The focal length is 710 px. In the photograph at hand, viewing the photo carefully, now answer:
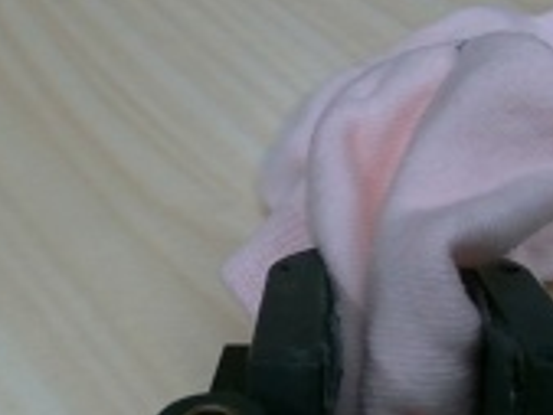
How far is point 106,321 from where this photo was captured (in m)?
0.172

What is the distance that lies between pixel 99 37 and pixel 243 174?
0.214 feet

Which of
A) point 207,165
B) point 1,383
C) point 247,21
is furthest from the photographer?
point 247,21

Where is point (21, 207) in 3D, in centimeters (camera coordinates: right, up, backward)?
(-6.6, 0.0, -19.0)

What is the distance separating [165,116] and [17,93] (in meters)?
0.044

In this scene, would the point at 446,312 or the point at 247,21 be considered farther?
the point at 247,21

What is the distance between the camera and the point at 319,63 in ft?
0.653

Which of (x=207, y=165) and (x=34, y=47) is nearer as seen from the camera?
(x=207, y=165)

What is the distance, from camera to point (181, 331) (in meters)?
0.168

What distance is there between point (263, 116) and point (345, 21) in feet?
0.125

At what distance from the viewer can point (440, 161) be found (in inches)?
3.69

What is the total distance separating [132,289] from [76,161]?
0.042 meters

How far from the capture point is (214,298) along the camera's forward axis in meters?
0.171

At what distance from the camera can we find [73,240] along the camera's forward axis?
0.184 meters

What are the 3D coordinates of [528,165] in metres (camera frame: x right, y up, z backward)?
(0.034, 0.006, -0.093)

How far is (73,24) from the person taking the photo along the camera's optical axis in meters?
0.218

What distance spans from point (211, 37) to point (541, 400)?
0.161 meters

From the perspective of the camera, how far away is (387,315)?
0.286 feet

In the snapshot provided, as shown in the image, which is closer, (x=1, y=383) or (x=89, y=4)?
(x=1, y=383)

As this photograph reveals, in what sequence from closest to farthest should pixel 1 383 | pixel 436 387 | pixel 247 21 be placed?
pixel 436 387, pixel 1 383, pixel 247 21

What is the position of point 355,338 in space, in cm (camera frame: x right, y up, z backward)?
(1.0, -1.7, -9.1)

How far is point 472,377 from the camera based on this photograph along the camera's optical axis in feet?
0.276

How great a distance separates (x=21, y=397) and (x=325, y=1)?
13.3cm
